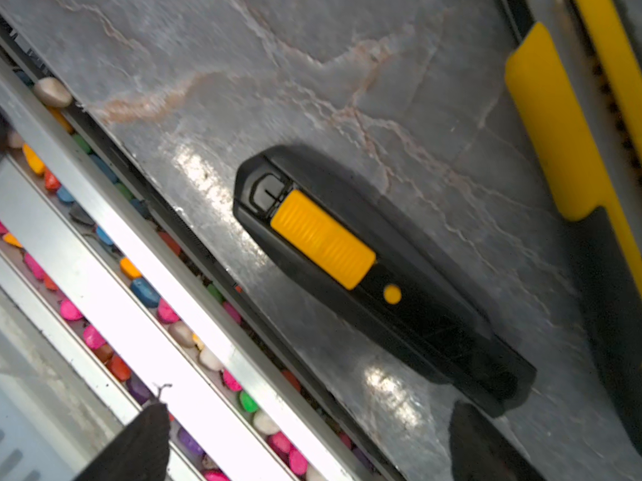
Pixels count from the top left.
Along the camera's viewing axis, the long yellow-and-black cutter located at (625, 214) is 10.6 centimetres out.
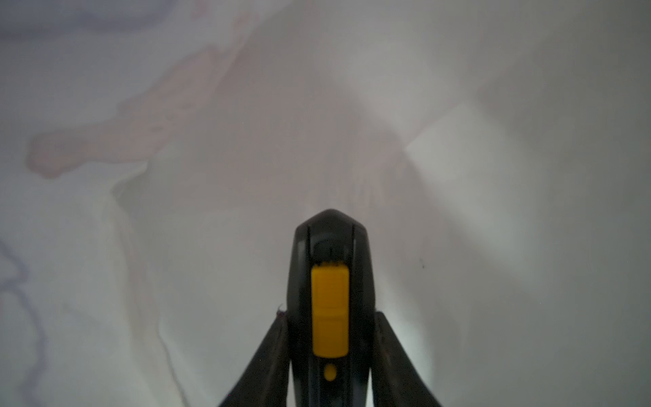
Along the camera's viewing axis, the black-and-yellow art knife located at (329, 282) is 7.6 centimetres out.
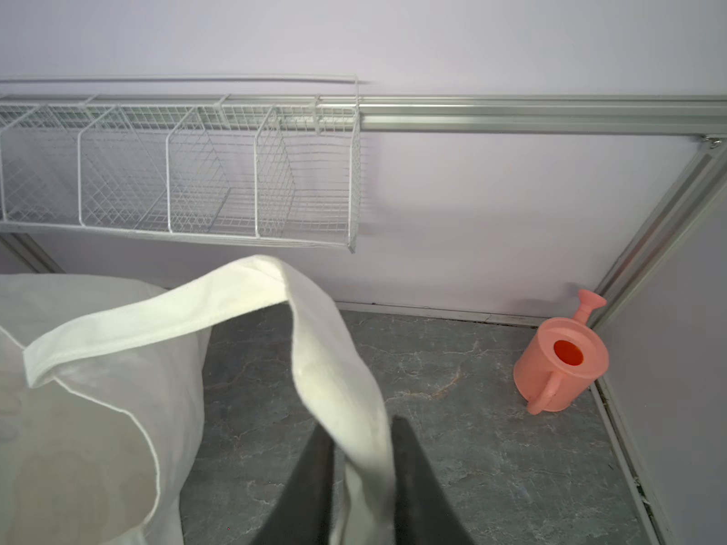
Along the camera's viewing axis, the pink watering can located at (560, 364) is 44.7 centimetres out.
